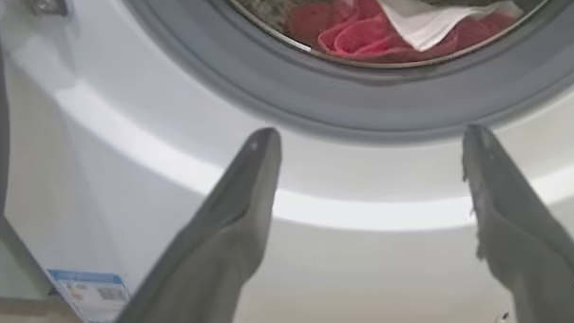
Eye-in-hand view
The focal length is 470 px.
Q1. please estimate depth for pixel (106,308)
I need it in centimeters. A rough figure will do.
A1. 54

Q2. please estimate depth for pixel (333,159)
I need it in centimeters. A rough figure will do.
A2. 35

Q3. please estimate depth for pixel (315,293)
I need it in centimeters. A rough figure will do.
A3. 46

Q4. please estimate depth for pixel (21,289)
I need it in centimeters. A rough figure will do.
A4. 54

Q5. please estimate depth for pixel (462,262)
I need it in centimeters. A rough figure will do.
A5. 40

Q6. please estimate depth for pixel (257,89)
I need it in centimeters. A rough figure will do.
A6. 32

